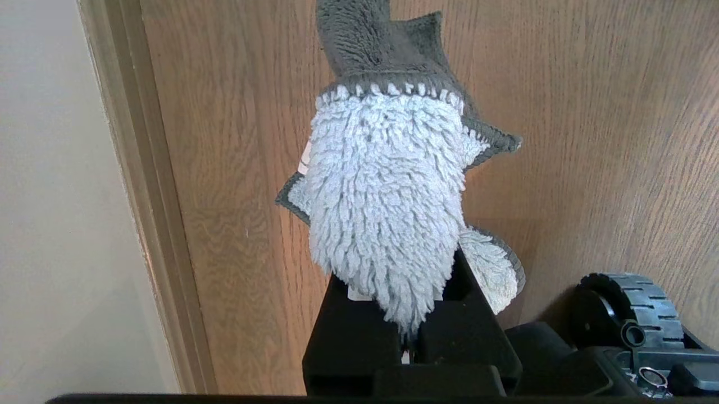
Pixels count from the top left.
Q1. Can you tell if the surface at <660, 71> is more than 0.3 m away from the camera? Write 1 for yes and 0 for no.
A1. 1

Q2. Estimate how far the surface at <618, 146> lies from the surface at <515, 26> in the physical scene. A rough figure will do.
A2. Around 0.20 m.

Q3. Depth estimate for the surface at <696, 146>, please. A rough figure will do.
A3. Around 0.45 m.

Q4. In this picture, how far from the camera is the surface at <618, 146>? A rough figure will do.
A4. Around 0.45 m.

